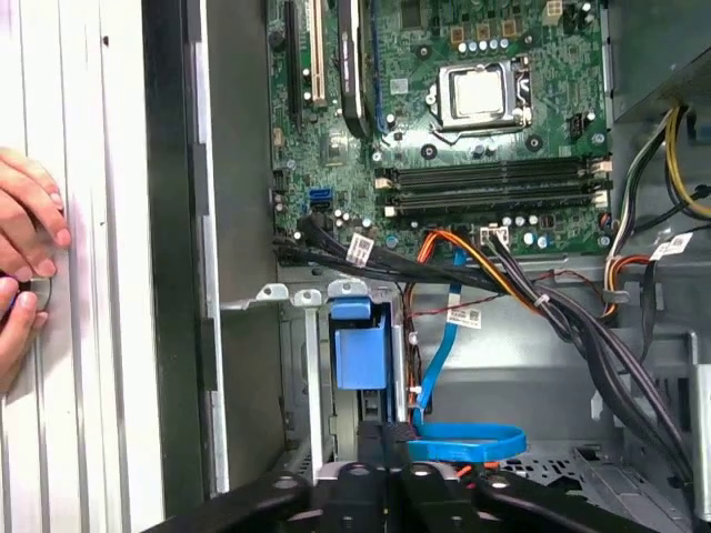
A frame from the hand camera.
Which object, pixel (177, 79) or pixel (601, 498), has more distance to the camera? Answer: pixel (601, 498)
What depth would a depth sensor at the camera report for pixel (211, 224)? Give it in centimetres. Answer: 19.2 cm
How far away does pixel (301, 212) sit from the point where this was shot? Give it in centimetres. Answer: 34.1 cm
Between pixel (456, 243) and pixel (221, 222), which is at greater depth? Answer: pixel (456, 243)
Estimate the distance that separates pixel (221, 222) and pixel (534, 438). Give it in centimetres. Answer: 27.8 cm
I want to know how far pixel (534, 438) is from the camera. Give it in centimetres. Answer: 33.5 cm
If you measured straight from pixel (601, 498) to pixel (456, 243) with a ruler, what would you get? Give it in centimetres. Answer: 18.0 cm
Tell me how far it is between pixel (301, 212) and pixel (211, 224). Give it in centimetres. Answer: 15.3 cm
